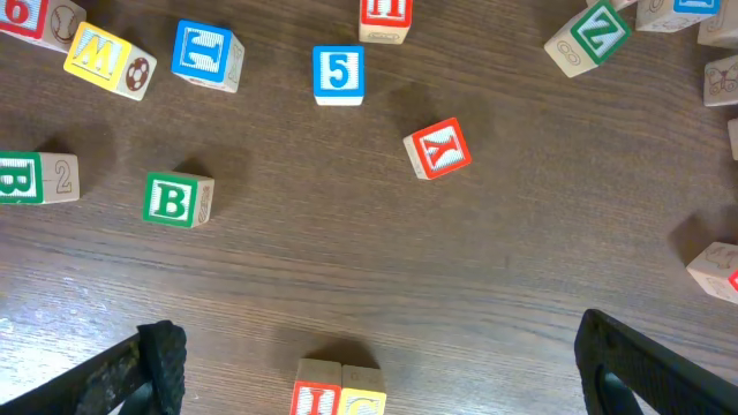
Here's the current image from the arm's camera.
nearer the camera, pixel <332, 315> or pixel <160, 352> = pixel <160, 352>
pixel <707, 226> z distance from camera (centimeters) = 28
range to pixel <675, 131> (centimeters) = 27
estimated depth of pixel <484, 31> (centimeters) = 25
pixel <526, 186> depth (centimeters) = 27
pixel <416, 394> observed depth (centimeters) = 28
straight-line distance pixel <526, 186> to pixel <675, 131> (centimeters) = 12
